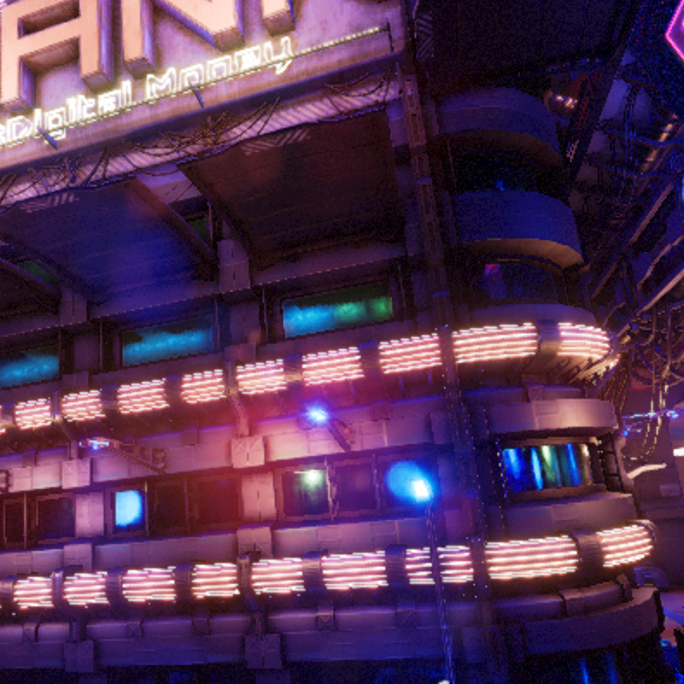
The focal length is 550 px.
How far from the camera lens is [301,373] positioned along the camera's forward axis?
13.0 meters

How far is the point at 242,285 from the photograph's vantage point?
48.5 feet

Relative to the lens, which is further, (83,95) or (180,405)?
(83,95)

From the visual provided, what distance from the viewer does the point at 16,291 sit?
15234 millimetres

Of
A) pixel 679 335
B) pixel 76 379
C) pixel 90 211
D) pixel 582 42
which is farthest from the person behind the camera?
pixel 679 335

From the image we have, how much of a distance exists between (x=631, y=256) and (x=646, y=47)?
7.32 m

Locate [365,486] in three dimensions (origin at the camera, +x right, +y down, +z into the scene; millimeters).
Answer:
(535, 3664, 13589)

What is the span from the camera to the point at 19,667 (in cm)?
1327

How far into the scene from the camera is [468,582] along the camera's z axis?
11.6 m

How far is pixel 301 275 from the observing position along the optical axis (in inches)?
577

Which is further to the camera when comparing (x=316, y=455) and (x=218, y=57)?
(x=218, y=57)

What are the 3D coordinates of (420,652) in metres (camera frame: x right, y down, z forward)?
(1.70, 6.88, 11.70)

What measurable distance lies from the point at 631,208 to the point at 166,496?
17.0 metres

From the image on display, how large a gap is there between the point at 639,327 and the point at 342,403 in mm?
11107

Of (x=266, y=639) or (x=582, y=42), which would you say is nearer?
(x=266, y=639)

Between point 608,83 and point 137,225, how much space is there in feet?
39.3

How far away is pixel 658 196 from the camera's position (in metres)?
15.7

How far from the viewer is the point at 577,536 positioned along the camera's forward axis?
37.7 ft

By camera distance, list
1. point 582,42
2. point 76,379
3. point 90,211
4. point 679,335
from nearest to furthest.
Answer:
point 90,211
point 582,42
point 76,379
point 679,335

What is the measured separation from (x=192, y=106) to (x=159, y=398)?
800 cm

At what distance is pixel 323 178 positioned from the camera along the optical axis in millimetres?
12277

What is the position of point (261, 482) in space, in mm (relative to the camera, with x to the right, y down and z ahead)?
(-2111, 3676, 13803)

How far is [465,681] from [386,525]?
150 inches
